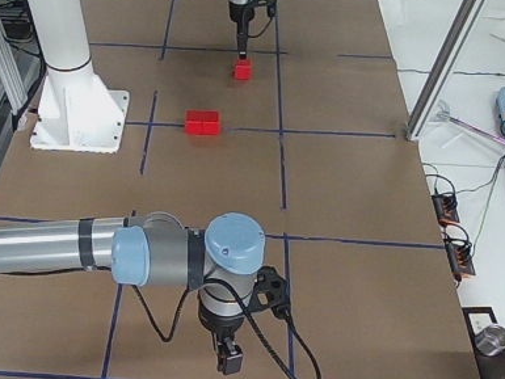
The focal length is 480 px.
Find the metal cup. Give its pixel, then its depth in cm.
(492, 339), 108.9 cm
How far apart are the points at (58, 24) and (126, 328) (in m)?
0.75
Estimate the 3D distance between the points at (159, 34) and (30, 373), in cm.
129.5
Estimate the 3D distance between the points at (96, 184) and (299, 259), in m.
0.59
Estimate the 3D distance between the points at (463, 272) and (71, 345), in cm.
101.4
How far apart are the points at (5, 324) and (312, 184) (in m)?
0.87
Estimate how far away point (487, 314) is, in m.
1.15
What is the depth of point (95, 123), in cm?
142.9
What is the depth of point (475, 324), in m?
1.13
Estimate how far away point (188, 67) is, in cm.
164.7
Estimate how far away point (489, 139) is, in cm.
158.5
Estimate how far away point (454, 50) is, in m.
1.19
